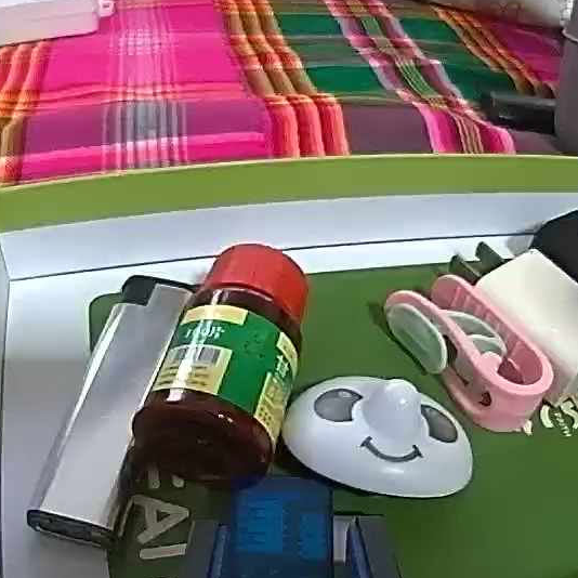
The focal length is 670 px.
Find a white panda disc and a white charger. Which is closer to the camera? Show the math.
White panda disc: at (379, 433), depth ~ 14.2 cm
White charger: at (547, 309), depth ~ 17.7 cm
Compare the depths: 14.2 < 17.7
Answer: white panda disc
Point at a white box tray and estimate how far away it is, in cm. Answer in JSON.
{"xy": [1, 325], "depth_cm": 17.6}
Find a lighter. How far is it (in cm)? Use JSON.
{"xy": [104, 411], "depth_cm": 15.4}
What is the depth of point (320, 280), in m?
0.20
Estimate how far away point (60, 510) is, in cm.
13.8
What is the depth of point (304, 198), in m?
0.20
